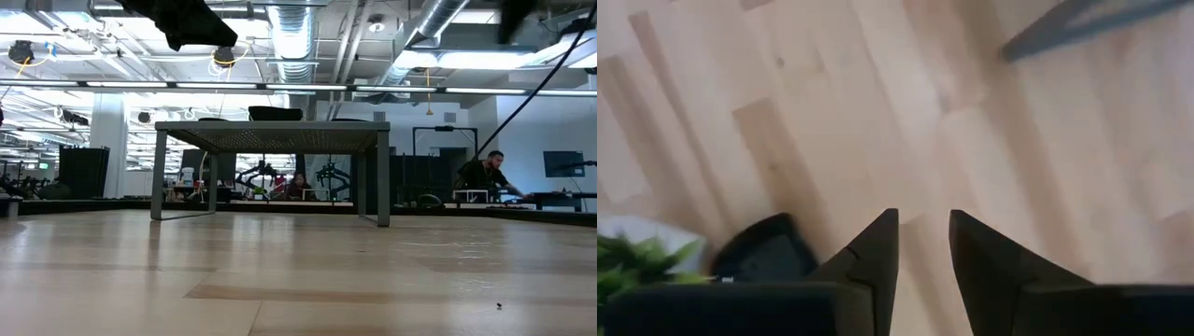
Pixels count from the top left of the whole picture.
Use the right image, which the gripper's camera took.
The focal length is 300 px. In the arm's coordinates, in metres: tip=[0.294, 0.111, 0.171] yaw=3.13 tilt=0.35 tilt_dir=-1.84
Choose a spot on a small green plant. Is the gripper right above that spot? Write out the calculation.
Small green plant: pixel (634, 257)
Spot straight below the gripper: (889, 184)
Gap right in the image ≈ -0.206 m
Gap up in the image ≈ -0.056 m
Image right, in the arm's axes = (cos(yaw), sin(yaw)) = (cos(3.13), sin(3.13)) = (-1.000, 0.012)
Image up, in the arm's axes = (-sin(yaw), cos(yaw)) = (-0.012, -1.000)
Move = gap right × image right + gap up × image up = -0.206 × (-1.000, 0.012) + (-0.056) × (-0.012, -1.000) = (0.207, 0.054) m
Target = tip + move = (0.294, 0.111) + (0.207, 0.054) = (0.501, 0.165) m
Length of the move = √(0.207² + 0.054²) = 0.214 m
Lined up (within 0.02 m)? 0.214 ≥ 0.02, so no
